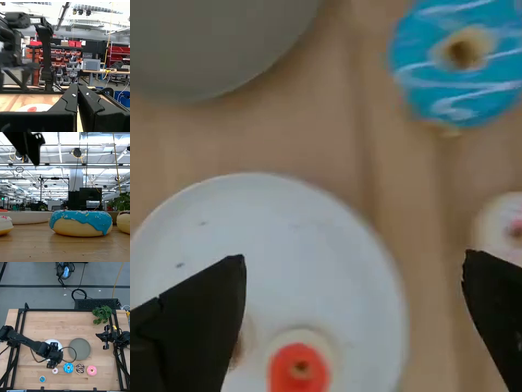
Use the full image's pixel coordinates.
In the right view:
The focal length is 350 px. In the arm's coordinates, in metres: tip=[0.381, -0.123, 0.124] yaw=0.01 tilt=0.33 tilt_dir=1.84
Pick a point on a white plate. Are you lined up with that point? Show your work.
White plate: at (262, 261)
Spot straight below the gripper: (352, 224)
Gap right in the image ≈ -0.061 m
Gap up in the image ≈ -0.027 m
Image right, in the arm's axes = (cos(yaw), sin(yaw)) = (cos(0.01), sin(0.01)) = (1.000, 0.010)
Image up, in the arm's axes = (-sin(yaw), cos(yaw)) = (-0.010, 1.000)
Move = gap right × image right + gap up × image up = -0.061 × (1.000, 0.010) + (-0.027) × (-0.010, 1.000) = (-0.061, -0.028) m
Goal = tip + move = (0.381, -0.123) + (-0.061, -0.028) = (0.320, -0.151) m
Length of the move = √((-0.061)² + (-0.028)²) = 0.067 m
Lined up (within 0.02 m)? 0.067 ≥ 0.02, so no
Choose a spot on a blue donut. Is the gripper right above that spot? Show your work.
Blue donut: at (463, 55)
Spot straight below the gripper: (352, 224)
Gap right in the image ≈ 0.064 m
Gap up in the image ≈ 0.098 m
Image right, in the arm's axes = (cos(yaw), sin(yaw)) = (cos(0.01), sin(0.01)) = (1.000, 0.010)
Image up, in the arm's axes = (-sin(yaw), cos(yaw)) = (-0.010, 1.000)
Move = gap right × image right + gap up × image up = 0.064 × (1.000, 0.010) + 0.098 × (-0.010, 1.000) = (0.063, 0.099) m
Goal = tip + move = (0.381, -0.123) + (0.063, 0.099) = (0.444, -0.024) m
Length of the move = √(0.063² + 0.099²) = 0.117 m
Lined up (within 0.02 m)? 0.117 ≥ 0.02, so no
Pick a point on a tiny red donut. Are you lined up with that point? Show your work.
Tiny red donut: at (298, 368)
Spot straight below the gripper: (352, 224)
Gap right in the image ≈ -0.037 m
Gap up in the image ≈ -0.099 m
Image right, in the arm's axes = (cos(yaw), sin(yaw)) = (cos(0.01), sin(0.01)) = (1.000, 0.010)
Image up, in the arm's axes = (-sin(yaw), cos(yaw)) = (-0.010, 1.000)
Move = gap right × image right + gap up × image up = -0.037 × (1.000, 0.010) + (-0.099) × (-0.010, 1.000) = (-0.036, -0.099) m
Goal = tip + move = (0.381, -0.123) + (-0.036, -0.099) = (0.345, -0.222) m
Length of the move = √((-0.036)² + (-0.099)²) = 0.105 m
Lined up (within 0.02 m)? 0.105 ≥ 0.02, so no
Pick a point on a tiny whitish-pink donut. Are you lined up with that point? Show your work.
Tiny whitish-pink donut: at (520, 231)
Spot straight below the gripper: (352, 224)
Gap right in the image ≈ 0.105 m
Gap up in the image ≈ -0.005 m
Image right, in the arm's axes = (cos(yaw), sin(yaw)) = (cos(0.01), sin(0.01)) = (1.000, 0.010)
Image up, in the arm's axes = (-sin(yaw), cos(yaw)) = (-0.010, 1.000)
Move = gap right × image right + gap up × image up = 0.105 × (1.000, 0.010) + (-0.005) × (-0.010, 1.000) = (0.105, -0.004) m
Goal = tip + move = (0.381, -0.123) + (0.105, -0.004) = (0.486, -0.127) m
Length of the move = √(0.105² + (-0.004)²) = 0.105 m
Lined up (within 0.02 m)? 0.105 ≥ 0.02, so no
